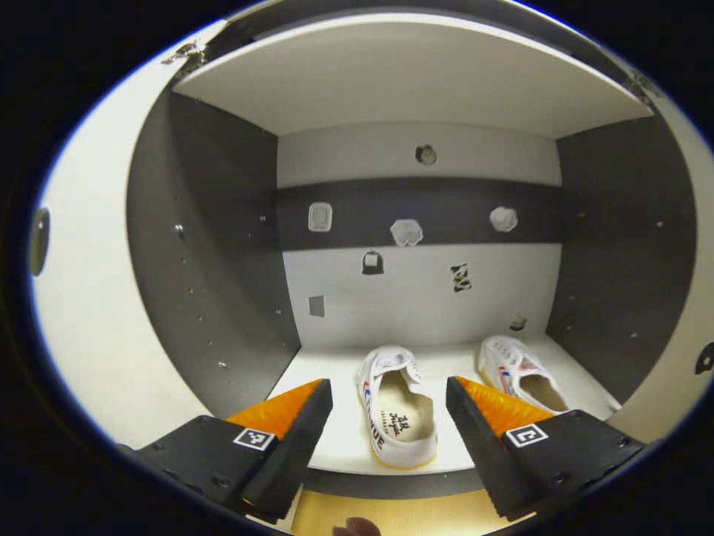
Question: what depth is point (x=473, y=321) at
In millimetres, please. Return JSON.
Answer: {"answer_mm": 375}

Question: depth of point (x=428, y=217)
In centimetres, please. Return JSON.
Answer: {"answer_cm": 33.8}

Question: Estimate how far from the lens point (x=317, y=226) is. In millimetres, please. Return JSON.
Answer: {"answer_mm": 369}

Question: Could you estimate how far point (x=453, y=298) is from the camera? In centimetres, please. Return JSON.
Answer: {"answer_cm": 37.0}

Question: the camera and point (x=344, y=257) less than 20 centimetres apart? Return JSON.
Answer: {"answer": false}

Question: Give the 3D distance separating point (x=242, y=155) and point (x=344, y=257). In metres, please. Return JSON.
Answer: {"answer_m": 0.234}

